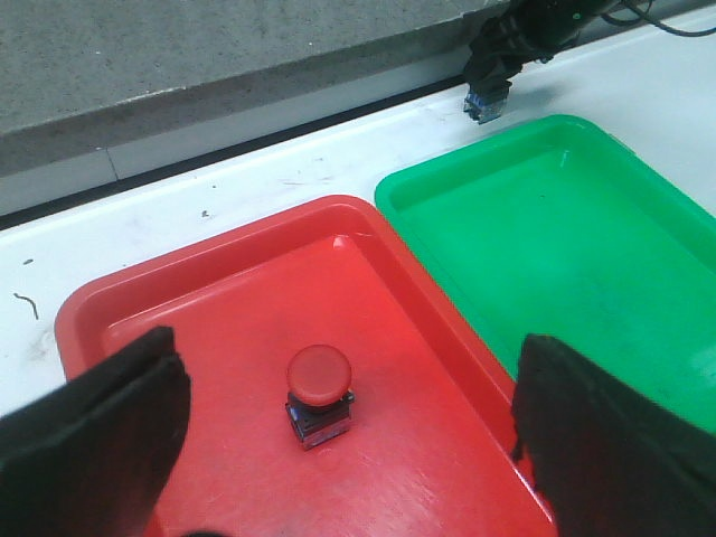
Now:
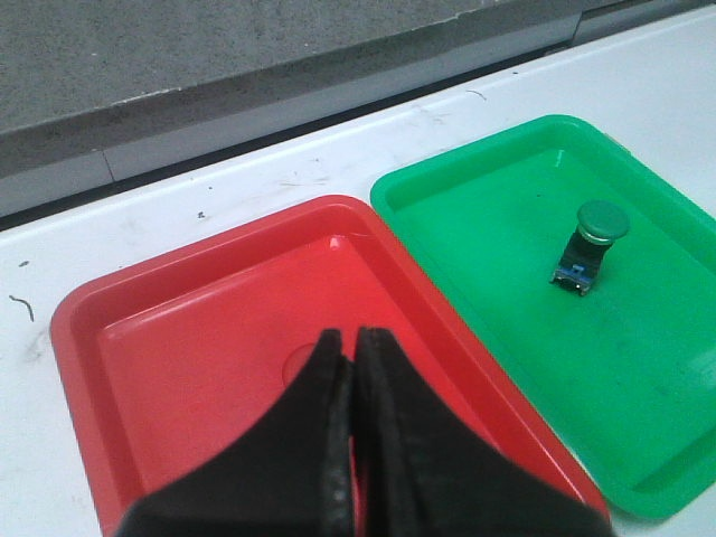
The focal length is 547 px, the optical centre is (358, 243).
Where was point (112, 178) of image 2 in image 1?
[116, 176]
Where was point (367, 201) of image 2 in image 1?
[371, 201]
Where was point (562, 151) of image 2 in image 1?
[566, 151]
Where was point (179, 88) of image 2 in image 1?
[183, 87]
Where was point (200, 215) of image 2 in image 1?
[204, 214]
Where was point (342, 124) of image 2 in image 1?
[347, 123]
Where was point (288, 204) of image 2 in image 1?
[291, 203]
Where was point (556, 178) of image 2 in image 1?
[560, 178]
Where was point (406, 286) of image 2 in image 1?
[409, 287]
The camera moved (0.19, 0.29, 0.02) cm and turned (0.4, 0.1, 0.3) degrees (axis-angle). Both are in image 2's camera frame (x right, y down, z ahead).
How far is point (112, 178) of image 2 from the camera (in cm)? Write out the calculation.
In image 1: (116, 176)
Lens distortion: small
With the camera's turn undone = (116, 176) rotated by (-0.4, -0.1, -0.3) degrees = (115, 181)
Disparity in x = 115 - 112 = 3 px, too small to triangulate
Depth ≈ 51.0 cm
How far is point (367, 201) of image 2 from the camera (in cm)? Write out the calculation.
In image 1: (371, 201)
Lens distortion: small
With the camera's turn undone = (371, 201) rotated by (-0.4, -0.1, -0.3) degrees = (370, 205)
Disparity in y = 205 - 201 = 4 px, too small to triangulate
Depth ≈ 51.6 cm
